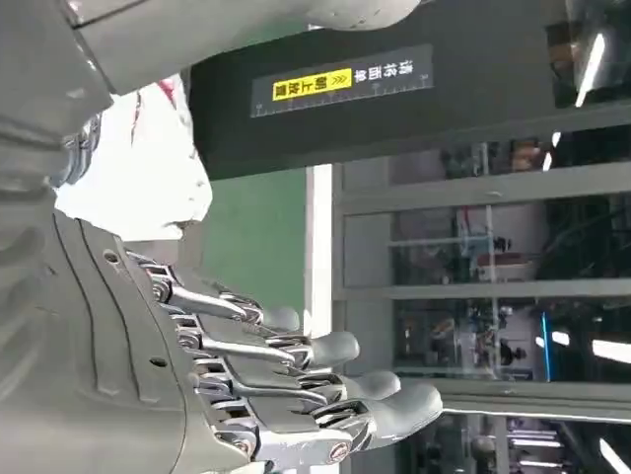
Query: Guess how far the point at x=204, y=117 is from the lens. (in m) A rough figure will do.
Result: Approximately 0.52 m.
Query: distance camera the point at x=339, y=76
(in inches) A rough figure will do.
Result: Approximately 18 in.
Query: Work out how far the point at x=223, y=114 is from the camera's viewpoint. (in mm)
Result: Approximately 506 mm.
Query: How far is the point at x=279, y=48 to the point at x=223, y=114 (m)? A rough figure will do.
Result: Approximately 0.10 m.
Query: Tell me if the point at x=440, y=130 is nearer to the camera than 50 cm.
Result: Yes.
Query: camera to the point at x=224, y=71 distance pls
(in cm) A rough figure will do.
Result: Approximately 52 cm.
